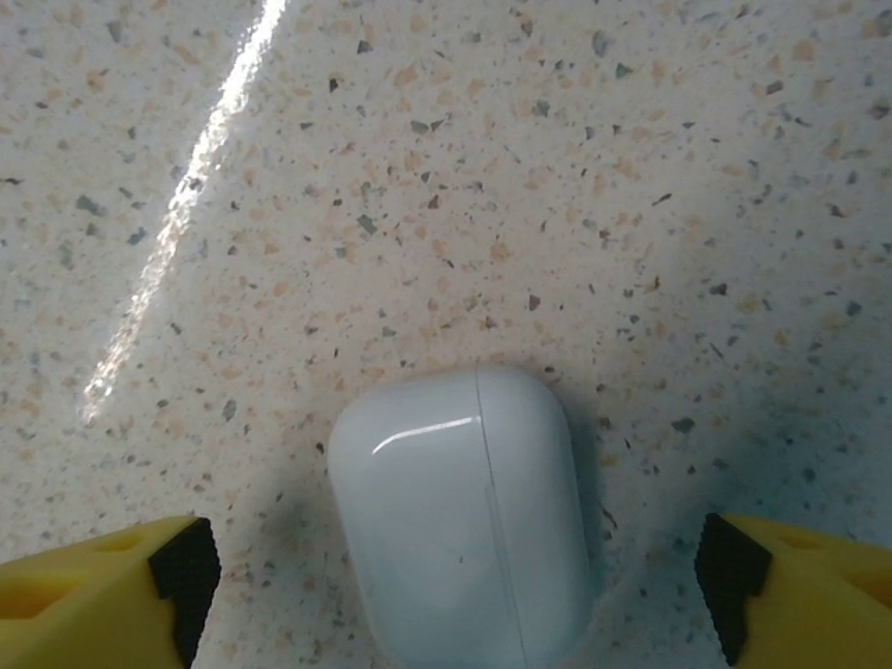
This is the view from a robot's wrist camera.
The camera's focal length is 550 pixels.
the white charging case near x=453, y=517 vertical offset from gripper line, end-effector frame	up: 3mm
